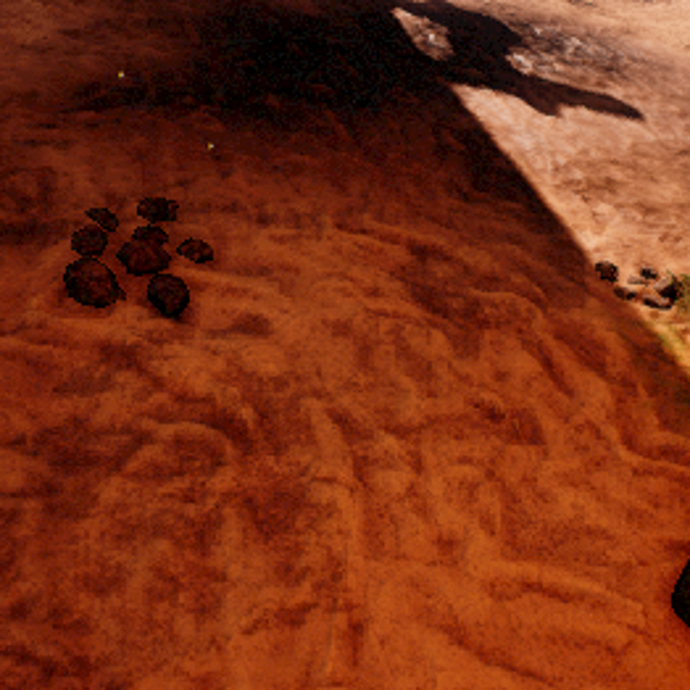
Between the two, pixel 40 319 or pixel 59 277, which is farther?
pixel 59 277

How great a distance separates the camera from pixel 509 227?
373cm

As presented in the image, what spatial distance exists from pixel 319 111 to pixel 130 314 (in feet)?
6.87

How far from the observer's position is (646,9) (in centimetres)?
872

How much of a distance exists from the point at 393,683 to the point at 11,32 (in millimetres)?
3873

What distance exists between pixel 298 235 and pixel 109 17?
8.38 ft

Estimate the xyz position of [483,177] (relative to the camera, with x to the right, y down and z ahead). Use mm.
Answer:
(696, -851, 4120)

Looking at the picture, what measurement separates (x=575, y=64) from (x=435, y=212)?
10.9 ft

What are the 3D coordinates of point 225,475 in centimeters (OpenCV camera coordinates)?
(-30, 30, 228)

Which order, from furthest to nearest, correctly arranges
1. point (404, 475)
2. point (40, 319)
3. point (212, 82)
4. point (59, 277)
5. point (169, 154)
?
1. point (212, 82)
2. point (169, 154)
3. point (59, 277)
4. point (40, 319)
5. point (404, 475)

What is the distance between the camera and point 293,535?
2.20 meters

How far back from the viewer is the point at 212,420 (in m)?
2.44

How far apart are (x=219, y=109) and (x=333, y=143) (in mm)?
610

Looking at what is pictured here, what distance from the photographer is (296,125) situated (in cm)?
419

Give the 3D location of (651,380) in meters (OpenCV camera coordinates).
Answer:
(1.07, 0.10, 2.97)

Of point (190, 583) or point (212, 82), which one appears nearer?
point (190, 583)

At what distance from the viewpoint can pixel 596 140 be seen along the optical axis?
4.90 metres

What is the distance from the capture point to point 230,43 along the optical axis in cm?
500

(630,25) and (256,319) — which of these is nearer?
(256,319)

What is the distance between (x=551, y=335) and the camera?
3.08 metres

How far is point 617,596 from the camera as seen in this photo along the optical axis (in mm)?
2210

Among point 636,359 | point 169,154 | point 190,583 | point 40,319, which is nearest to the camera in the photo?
point 190,583

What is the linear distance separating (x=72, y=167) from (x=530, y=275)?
1908 millimetres
